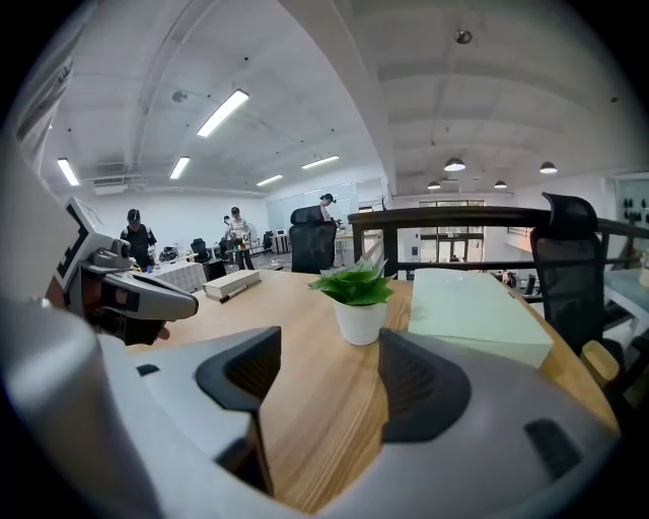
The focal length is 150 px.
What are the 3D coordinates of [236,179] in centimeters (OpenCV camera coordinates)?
(-359.2, -292.1, 496.2)

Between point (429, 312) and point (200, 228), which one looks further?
point (200, 228)

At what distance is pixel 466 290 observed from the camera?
271 millimetres

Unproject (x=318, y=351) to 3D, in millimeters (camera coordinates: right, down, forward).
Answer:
(-21, 178, 256)

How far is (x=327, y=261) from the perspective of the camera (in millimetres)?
1414

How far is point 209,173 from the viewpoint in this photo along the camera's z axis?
407.0 cm

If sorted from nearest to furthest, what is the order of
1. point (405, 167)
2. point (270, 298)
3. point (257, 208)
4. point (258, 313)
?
point (258, 313) → point (270, 298) → point (405, 167) → point (257, 208)

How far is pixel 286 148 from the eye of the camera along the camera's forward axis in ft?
13.820

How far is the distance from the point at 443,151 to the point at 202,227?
841.3cm

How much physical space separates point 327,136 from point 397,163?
2811mm

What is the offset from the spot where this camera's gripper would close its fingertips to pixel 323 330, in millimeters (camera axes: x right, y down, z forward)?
(-7, 112, 208)

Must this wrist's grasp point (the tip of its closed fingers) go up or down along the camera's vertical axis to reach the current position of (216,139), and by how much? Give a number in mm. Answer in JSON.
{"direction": "up", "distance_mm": 3067}

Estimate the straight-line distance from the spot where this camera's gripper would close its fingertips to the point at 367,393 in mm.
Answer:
157

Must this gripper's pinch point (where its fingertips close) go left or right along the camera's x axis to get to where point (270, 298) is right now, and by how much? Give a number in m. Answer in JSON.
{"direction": "left", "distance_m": 0.201}

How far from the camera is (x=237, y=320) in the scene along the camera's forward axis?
36.7 cm

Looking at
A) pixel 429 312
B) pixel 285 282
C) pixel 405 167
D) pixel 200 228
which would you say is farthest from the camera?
pixel 405 167

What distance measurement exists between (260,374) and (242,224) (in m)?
3.369

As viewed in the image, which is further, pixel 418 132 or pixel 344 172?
pixel 344 172

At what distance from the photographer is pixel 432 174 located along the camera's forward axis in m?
5.015

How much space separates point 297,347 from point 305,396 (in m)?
0.108

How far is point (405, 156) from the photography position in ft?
14.486

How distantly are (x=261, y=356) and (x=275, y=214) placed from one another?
262.33 inches

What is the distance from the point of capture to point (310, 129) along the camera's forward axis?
3.387 m

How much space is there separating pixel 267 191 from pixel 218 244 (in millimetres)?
2997

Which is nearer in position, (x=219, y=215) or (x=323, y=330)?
(x=323, y=330)

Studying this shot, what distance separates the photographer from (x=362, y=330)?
247mm

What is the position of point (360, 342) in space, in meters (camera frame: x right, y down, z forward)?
(0.055, 0.159, 0.256)
